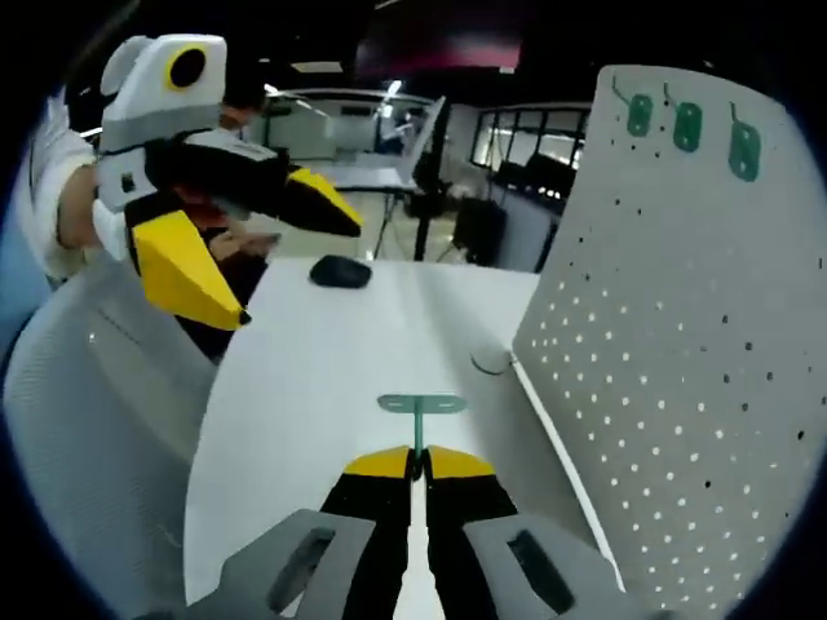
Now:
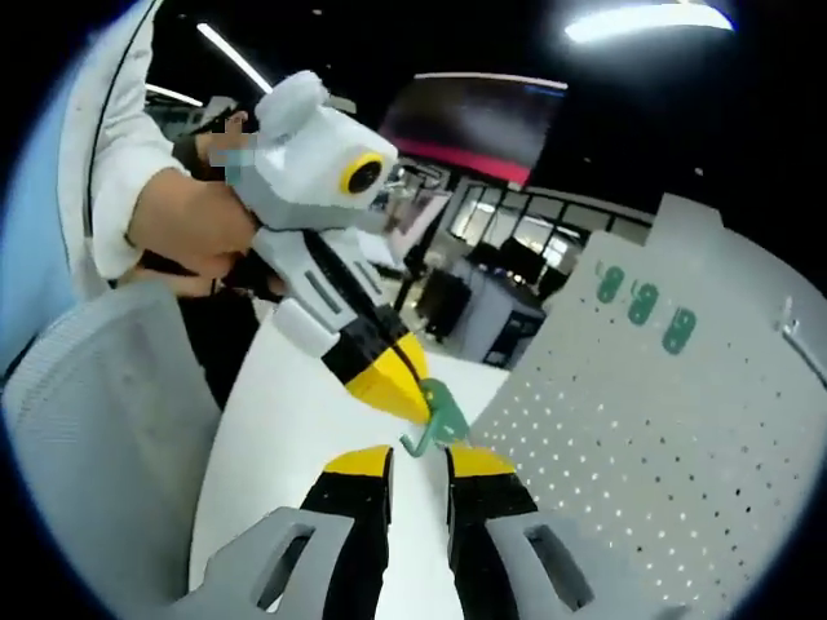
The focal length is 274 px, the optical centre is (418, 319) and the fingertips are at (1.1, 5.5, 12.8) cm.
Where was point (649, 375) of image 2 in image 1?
[722, 217]
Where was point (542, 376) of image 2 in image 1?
[577, 273]
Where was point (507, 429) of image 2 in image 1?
[547, 348]
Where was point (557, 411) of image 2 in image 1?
[603, 315]
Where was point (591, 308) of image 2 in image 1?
[624, 147]
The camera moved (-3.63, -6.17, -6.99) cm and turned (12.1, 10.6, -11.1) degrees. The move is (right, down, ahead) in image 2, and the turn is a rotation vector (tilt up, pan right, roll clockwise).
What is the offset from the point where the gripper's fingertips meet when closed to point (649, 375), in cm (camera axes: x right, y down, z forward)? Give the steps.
Match in image 1: (722, 217)
Lens distortion: too large to triangulate
Depth by eye ≈ 18.6 cm
Right of the camera ≈ 21.8 cm
Down from the camera ≈ 5.3 cm
Offset = (right, down, depth) - fingertips = (21.8, 5.3, 18.6) - (1.1, 5.5, 12.8) = (20.7, -0.2, 5.8) cm
Between the fingers? no
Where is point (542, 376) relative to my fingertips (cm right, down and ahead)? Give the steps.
Match in image 1: (577, 273)
Lens distortion: too large to triangulate
Depth by eye ≈ 31.5 cm
Right of the camera ≈ 15.5 cm
Down from the camera ≈ 7.2 cm
Offset = (right, down, depth) - fingertips = (15.5, 7.2, 31.5) - (1.1, 5.5, 12.8) = (14.4, 1.7, 18.7) cm
Between the fingers? no
